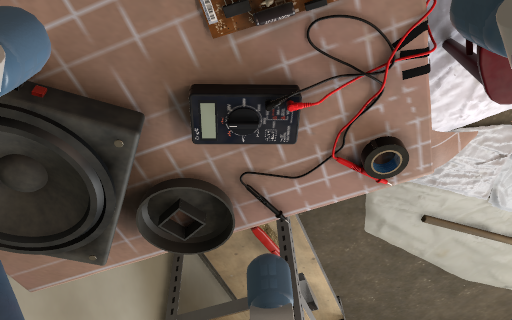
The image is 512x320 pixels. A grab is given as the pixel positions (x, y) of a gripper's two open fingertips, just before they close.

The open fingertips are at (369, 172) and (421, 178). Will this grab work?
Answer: No

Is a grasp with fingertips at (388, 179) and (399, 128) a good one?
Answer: Yes

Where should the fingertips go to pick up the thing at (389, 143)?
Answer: [[355, 154], [410, 158]]

